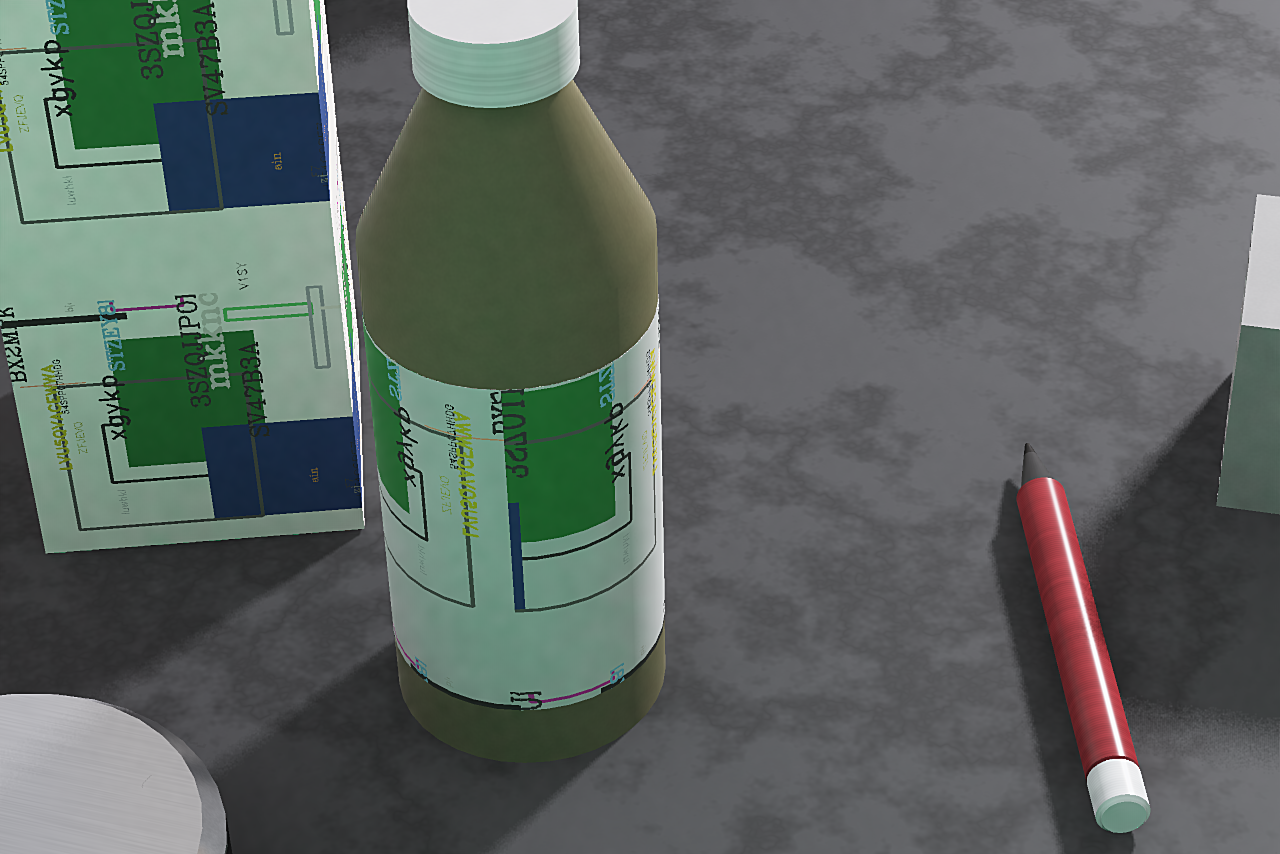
Using depth, how far is the bottle @ x=515, y=393 from the pen @ x=1081, y=652?
Options: 795 mm | 448 mm | 252 mm | 142 mm
142 mm
Using depth, how far is the point at x=315, y=358 from the point at x=630, y=577?
Options: 194 mm | 92 mm
92 mm
Using depth, how far is the point at x=34, y=607 from the point at x=1122, y=689?
Options: 40 mm | 131 mm | 235 mm | 73 mm
235 mm
Using depth, how far is the point at x=678, y=508 from the point at x=1099, y=447?
Options: 185 mm | 99 mm | 347 mm
99 mm
Depth reading at the bottle @ x=515, y=393?
Options: 894 mm | 523 mm
523 mm
